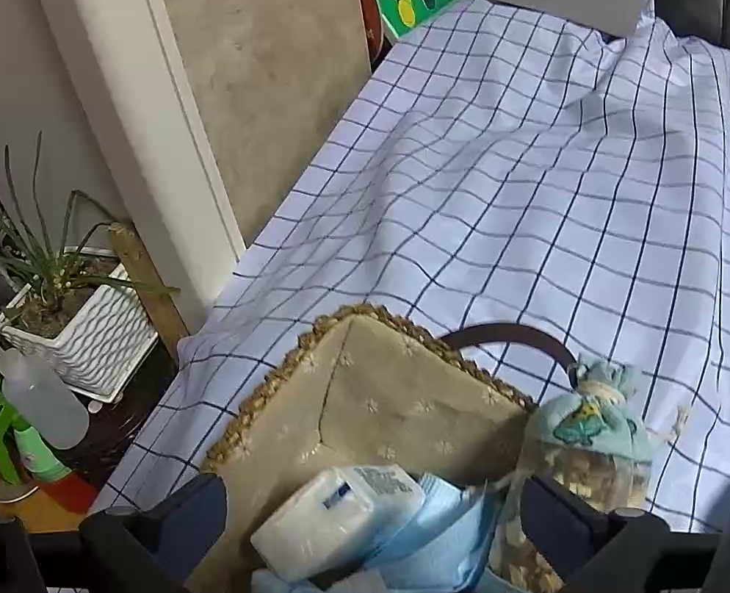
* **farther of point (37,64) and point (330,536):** Point (37,64).
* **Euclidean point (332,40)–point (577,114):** 0.30 meters.
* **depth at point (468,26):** 0.66 meters.
